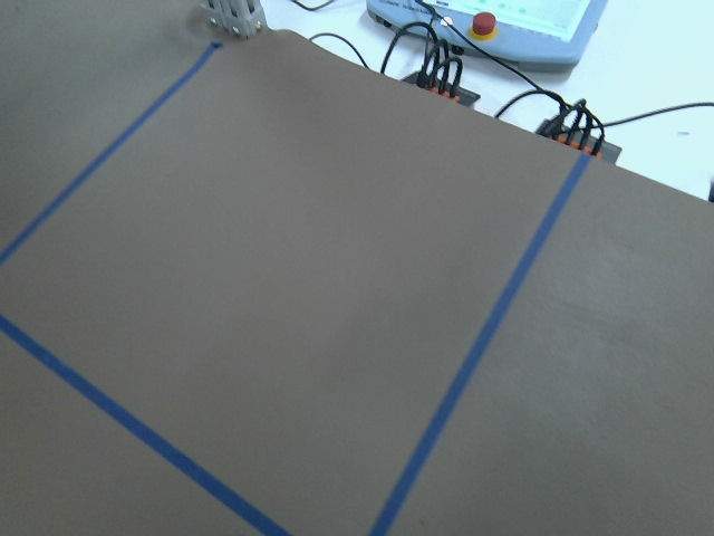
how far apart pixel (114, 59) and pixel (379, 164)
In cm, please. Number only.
34
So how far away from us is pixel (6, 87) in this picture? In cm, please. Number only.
57
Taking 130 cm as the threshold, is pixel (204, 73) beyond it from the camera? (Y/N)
N.
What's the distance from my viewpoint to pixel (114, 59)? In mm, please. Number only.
577
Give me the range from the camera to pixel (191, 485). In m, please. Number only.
0.36
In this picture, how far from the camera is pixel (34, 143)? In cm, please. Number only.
52
